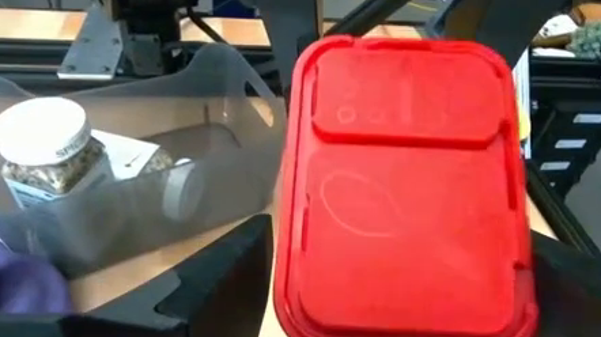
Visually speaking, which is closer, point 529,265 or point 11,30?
point 529,265

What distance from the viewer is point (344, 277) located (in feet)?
0.256

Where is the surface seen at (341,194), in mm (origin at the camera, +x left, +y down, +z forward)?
(-8, 5, 83)

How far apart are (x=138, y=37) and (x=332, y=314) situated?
1.320ft

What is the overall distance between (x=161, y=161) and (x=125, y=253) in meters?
0.069

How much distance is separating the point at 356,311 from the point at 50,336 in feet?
0.164

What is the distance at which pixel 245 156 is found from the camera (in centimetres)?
30.4

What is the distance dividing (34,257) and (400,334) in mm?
268

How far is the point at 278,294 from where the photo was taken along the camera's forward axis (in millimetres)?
79

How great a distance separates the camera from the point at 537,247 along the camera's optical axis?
0.082m

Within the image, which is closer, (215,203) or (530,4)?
(530,4)

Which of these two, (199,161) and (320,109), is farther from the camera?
(199,161)

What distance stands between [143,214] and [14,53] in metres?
0.288

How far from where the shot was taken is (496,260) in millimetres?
77

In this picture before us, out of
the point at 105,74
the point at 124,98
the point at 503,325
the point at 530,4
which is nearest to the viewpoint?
the point at 503,325

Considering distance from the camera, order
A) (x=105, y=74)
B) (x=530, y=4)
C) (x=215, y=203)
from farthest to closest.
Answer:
(x=105, y=74)
(x=215, y=203)
(x=530, y=4)

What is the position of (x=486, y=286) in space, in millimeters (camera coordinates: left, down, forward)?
(-33, 21, 76)

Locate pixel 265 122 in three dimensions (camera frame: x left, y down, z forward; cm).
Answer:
(2.8, -3.8, 36.6)

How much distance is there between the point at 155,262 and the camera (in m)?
0.319

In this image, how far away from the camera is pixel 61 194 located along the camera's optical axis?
0.259 m

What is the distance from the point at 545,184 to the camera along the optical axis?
415 mm

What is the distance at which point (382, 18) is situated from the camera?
1.427 ft
